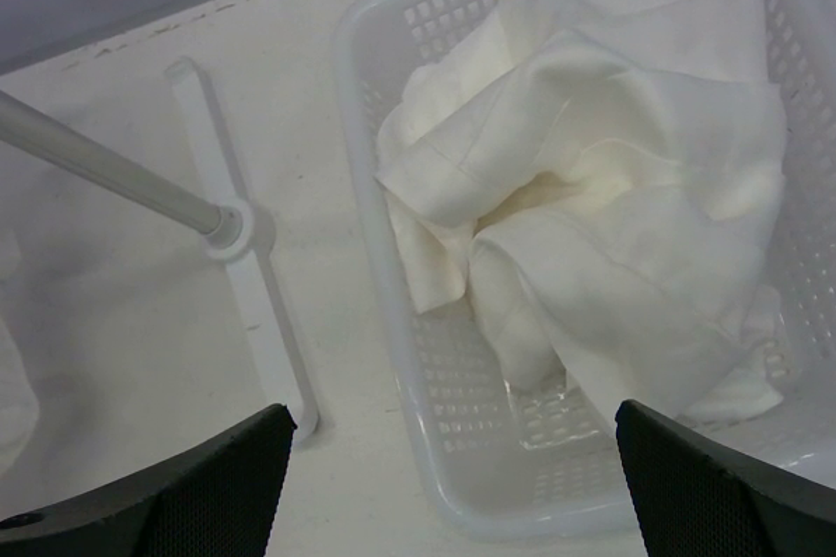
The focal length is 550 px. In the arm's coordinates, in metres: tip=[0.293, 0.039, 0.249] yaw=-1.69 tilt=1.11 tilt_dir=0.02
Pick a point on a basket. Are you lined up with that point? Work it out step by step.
Basket: at (514, 465)
Where the gripper would land if lowered straight down: (553, 433)
Error right in the picture ≈ -0.022 m
Error up in the picture ≈ -0.021 m
Picture right, in the arm's axes = (cos(yaw), sin(yaw)) = (cos(-1.69), sin(-1.69)) = (-0.119, -0.993)
Picture up, in the arm's axes = (-sin(yaw), cos(yaw)) = (0.993, -0.119)
Move = error right × picture right + error up × picture up = -0.022 × (-0.119, -0.993) + (-0.021) × (0.993, -0.119) = (-0.018, 0.024) m
Goal = tip + move = (0.293, 0.039) + (-0.018, 0.024) = (0.275, 0.063) m
Distance to move = √((-0.018)² + 0.024²) = 0.030 m
Lined up (within 0.02 m)? 0.030 ≥ 0.02, so no
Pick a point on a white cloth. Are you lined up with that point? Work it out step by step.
White cloth: at (580, 168)
Where the gripper would land if lowered straight down: (553, 433)
Error right in the picture ≈ 0.030 m
Error up in the picture ≈ 0.143 m
Picture right, in the arm's axes = (cos(yaw), sin(yaw)) = (cos(-1.69), sin(-1.69)) = (-0.119, -0.993)
Picture up, in the arm's axes = (-sin(yaw), cos(yaw)) = (0.993, -0.119)
Move = error right × picture right + error up × picture up = 0.030 × (-0.119, -0.993) + 0.143 × (0.993, -0.119) = (0.138, -0.047) m
Goal = tip + move = (0.293, 0.039) + (0.138, -0.047) = (0.431, -0.008) m
Distance to move = √(0.138² + (-0.047)²) = 0.146 m
Lined up (within 0.02 m)? 0.146 ≥ 0.02, so no
